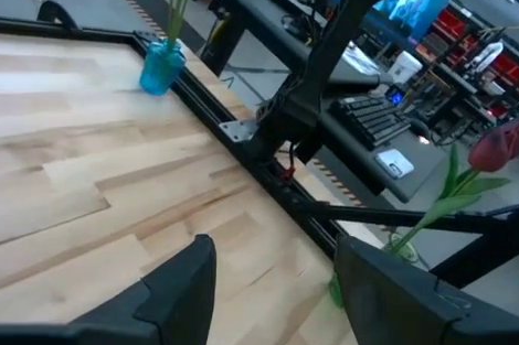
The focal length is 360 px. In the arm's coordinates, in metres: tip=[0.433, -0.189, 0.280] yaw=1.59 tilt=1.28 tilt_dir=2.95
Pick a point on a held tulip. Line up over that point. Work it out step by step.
Held tulip: at (499, 147)
Going straight down, the gripper lands: below the picture
Error right in the picture ≈ 0.247 m
Error up in the picture ≈ 0.207 m
Picture right, in the arm's axes = (cos(yaw), sin(yaw)) = (cos(1.59), sin(1.59)) = (-0.019, 1.000)
Picture up, in the arm's axes = (-sin(yaw), cos(yaw)) = (-1.000, -0.019)
Move = error right × picture right + error up × picture up = 0.247 × (-0.019, 1.000) + 0.207 × (-1.000, -0.019) = (-0.212, 0.243) m
Target = tip + move = (0.433, -0.189) + (-0.212, 0.243) = (0.221, 0.054) m
Length of the move = √((-0.212)² + 0.243²) = 0.322 m
Lined up before moving (within 0.02 m)? 0.322 ≥ 0.02, so no
